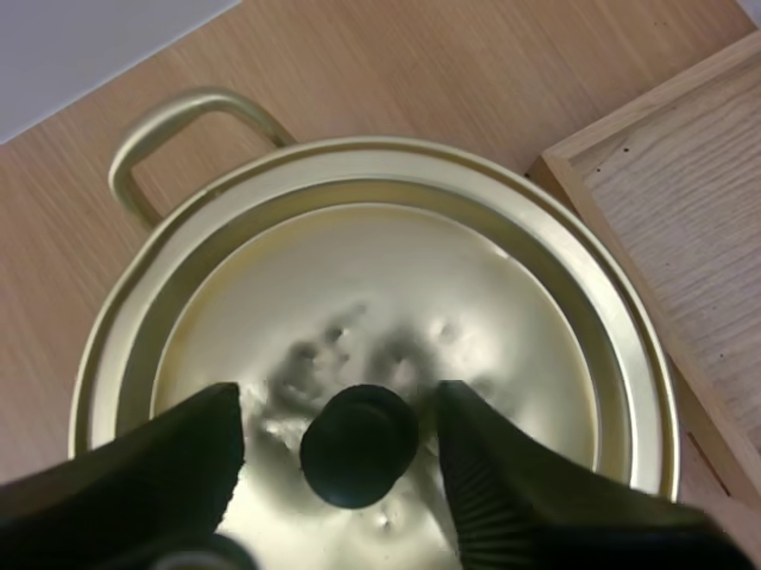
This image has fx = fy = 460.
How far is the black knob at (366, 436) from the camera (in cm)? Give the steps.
Real size ≈ 3.1 cm
Edge pixels: (318, 495), (399, 397)
Size in pixels = √((399 - 318)² + (495 - 397)²) = 127 px
Distance = focal length · real size / size in pixels = 460 · 3.1 / 127 = 11.2 cm
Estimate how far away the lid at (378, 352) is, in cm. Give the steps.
Real size ≈ 16.7 cm
Edge pixels: (85, 355), (660, 350)
Size in pixels = √((660 - 85)² + (355 - 350)²) = 575 px
Distance = focal length · real size / size in pixels = 460 · 16.7 / 575 = 13.4 cm
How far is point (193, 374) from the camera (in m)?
0.141
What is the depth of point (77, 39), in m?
0.233
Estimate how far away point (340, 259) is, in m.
0.141
